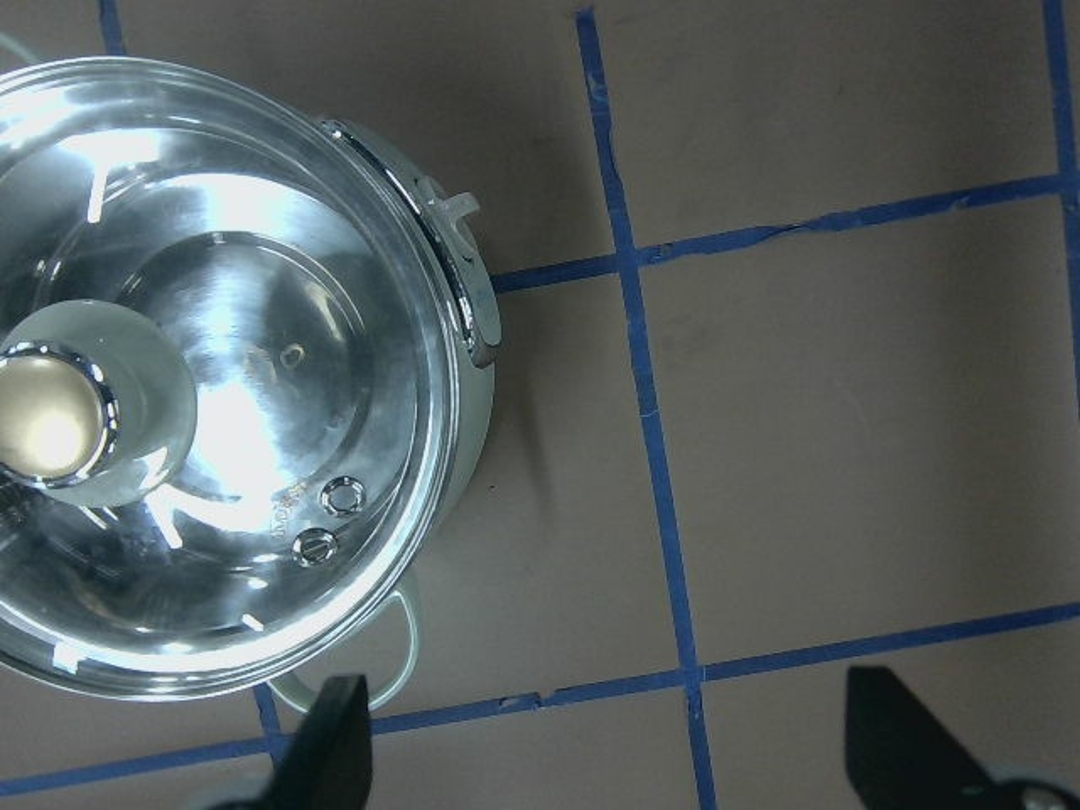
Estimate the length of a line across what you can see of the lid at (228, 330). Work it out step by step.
Actual span ≈ 23.0 cm
Edges: (228, 83), (228, 687)
Span in the image = 687 − 83 = 604 px
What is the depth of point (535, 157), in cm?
40.8
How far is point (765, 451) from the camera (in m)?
0.43
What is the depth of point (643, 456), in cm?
42.9
